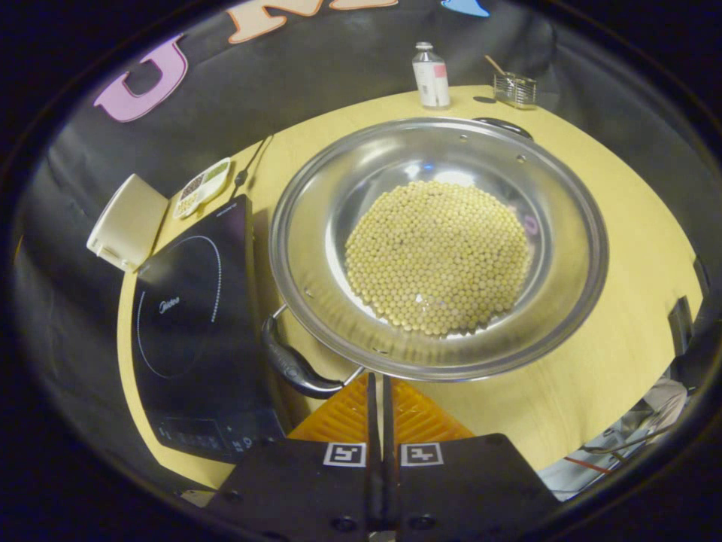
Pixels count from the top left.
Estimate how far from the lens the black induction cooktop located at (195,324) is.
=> 0.204 meters
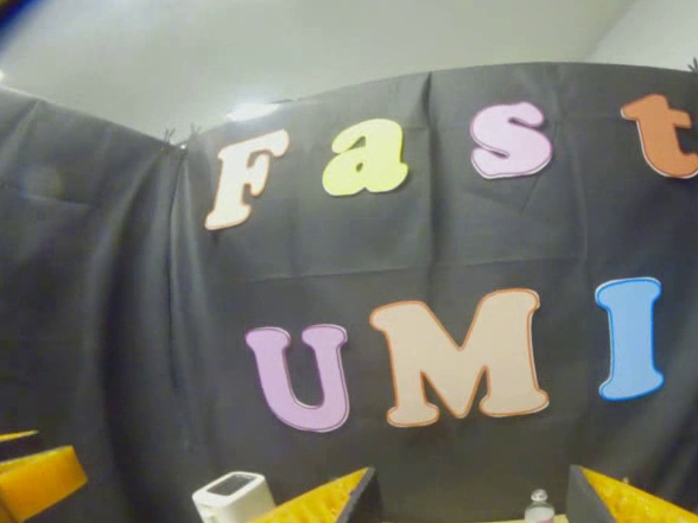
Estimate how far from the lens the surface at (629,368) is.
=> 0.621 meters
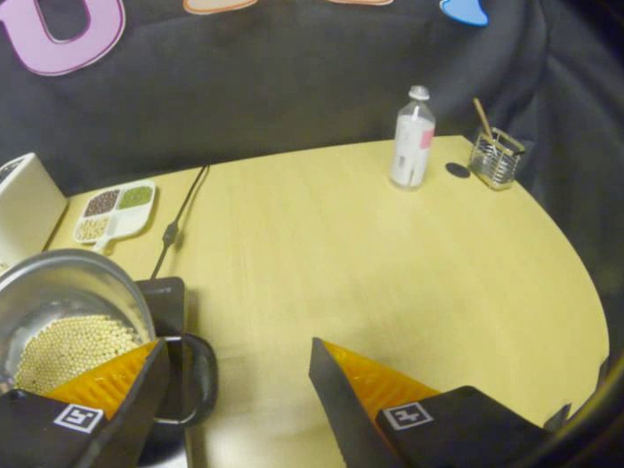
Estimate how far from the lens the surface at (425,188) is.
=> 0.486 meters
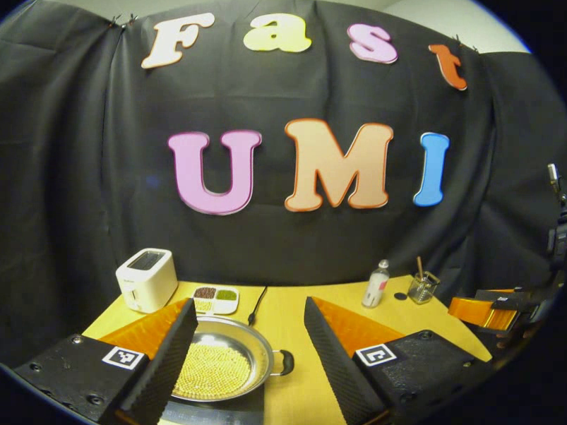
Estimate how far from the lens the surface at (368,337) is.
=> 0.090 meters
